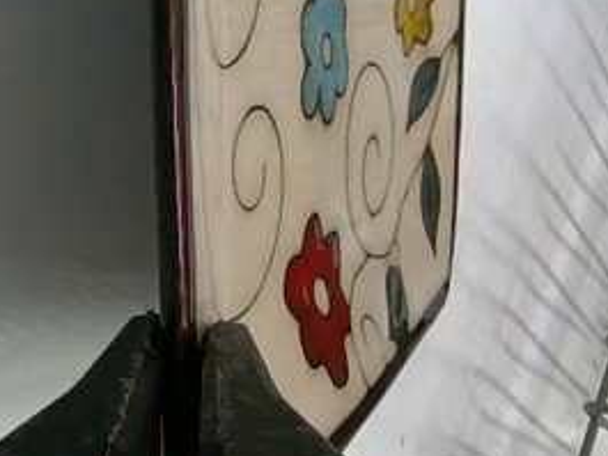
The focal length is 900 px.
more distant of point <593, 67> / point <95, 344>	point <593, 67>
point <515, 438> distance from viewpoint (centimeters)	40.4
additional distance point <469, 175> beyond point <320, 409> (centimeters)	15.8
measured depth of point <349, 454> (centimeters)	30.4
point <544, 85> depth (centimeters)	38.1
